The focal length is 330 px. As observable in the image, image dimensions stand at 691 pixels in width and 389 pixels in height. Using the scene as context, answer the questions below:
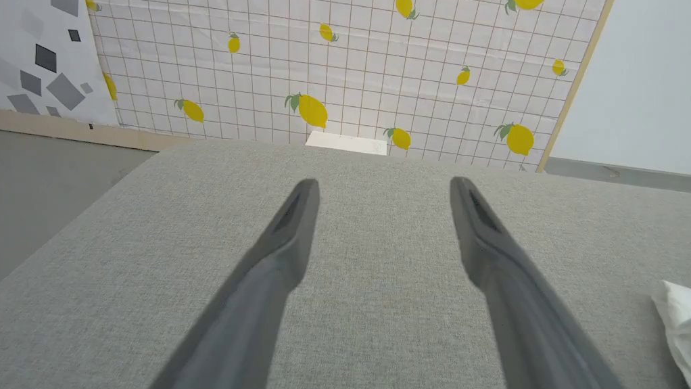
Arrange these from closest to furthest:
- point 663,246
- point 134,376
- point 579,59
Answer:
1. point 134,376
2. point 663,246
3. point 579,59

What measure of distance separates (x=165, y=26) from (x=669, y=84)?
58.30 inches

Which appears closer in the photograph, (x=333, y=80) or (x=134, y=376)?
(x=134, y=376)

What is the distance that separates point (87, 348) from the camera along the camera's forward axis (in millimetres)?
212

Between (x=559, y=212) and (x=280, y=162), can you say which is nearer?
(x=559, y=212)

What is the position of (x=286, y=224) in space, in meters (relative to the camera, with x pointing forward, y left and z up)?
(0.096, 0.017, -0.008)

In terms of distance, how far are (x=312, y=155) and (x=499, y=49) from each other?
24.85 inches

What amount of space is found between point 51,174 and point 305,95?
0.748 metres

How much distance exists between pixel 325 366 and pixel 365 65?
0.772m

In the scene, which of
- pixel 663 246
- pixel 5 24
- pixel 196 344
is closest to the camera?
pixel 196 344

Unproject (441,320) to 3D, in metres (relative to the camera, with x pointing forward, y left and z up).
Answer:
(0.232, -0.067, -0.087)

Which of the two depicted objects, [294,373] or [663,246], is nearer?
[294,373]

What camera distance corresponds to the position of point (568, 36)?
28.99 inches

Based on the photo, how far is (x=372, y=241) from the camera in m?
0.294

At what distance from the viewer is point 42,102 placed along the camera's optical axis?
1.015 m

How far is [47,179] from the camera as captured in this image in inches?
37.05

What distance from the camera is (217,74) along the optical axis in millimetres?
900

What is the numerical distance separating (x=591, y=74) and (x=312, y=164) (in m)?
1.001

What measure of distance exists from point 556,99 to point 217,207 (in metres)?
0.888

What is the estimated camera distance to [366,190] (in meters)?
0.363

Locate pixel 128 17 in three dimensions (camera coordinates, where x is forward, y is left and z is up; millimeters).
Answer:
(832, 554, 450)

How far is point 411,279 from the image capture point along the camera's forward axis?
261 mm

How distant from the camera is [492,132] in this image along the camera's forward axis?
90.3cm
